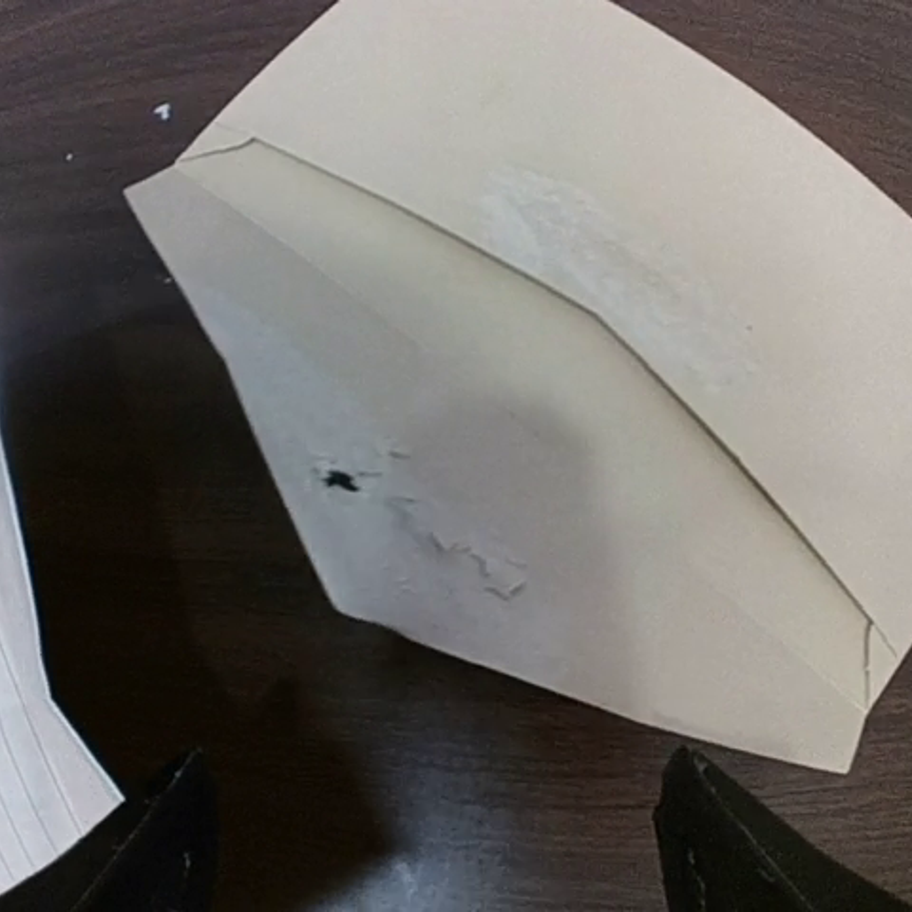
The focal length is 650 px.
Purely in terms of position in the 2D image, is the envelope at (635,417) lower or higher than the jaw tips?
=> Higher.
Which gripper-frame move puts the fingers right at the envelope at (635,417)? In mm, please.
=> Right 43 millimetres; up 40 millimetres; forward 64 millimetres.
